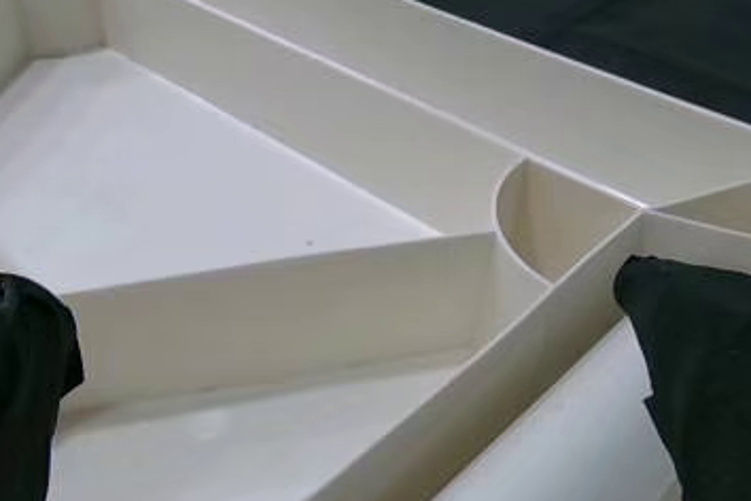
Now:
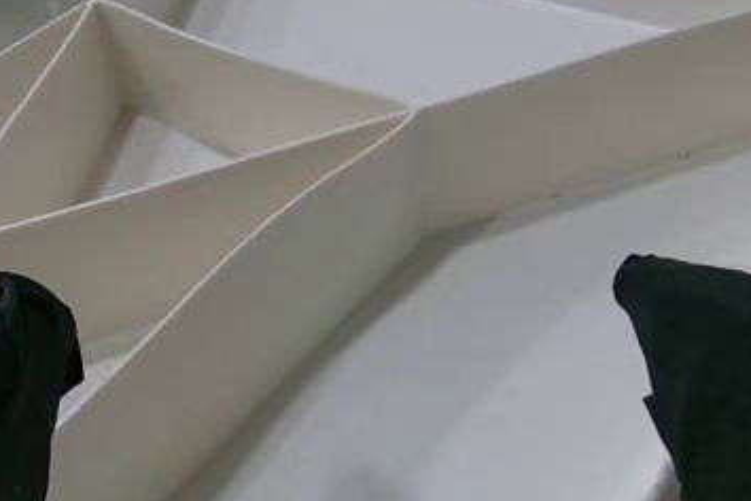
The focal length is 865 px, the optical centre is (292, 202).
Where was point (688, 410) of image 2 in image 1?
on the gripper
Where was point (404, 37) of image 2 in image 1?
[169, 177]
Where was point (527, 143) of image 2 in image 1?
[194, 339]
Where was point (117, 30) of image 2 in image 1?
out of view
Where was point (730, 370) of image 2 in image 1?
on the gripper
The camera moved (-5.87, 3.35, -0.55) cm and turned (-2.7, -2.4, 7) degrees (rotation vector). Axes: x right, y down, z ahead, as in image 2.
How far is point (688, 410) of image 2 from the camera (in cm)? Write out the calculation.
Match in image 1: it moves with the camera, so can't triangulate
Estimated depth ≈ 8.6 cm
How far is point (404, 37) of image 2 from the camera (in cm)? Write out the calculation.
Match in image 1: (169, 177)
Lens distortion: small
Without the rotation = (169, 177) rotated by (2.7, 2.4, -7) degrees = (201, 149)
Parallax in x = 201 - 404 = -203 px
Pixels from centre = 201 - 292 = -91 px
Depth = (focal length · move right - pixels from centre · move ahead) / parallax = (865 · (-5.87) - (-91) · (-0.55)) / (-203) = (-5077.55 - 50.05) / (-203) = -5127.6 / (-203) = 25.3 cm
